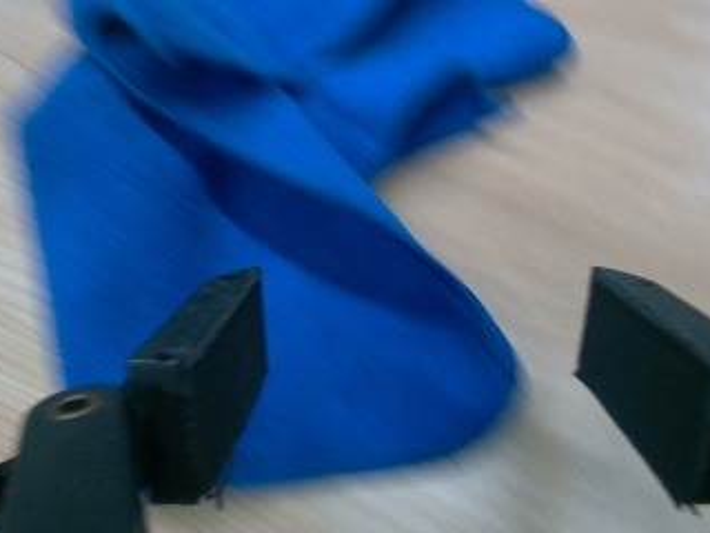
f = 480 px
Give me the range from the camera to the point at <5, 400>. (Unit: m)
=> 0.134
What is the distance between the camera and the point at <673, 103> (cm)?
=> 17.5
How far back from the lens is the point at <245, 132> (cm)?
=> 17.4
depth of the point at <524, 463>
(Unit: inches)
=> 4.6
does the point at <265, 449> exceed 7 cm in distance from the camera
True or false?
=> True.
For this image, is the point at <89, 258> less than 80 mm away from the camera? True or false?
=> False.
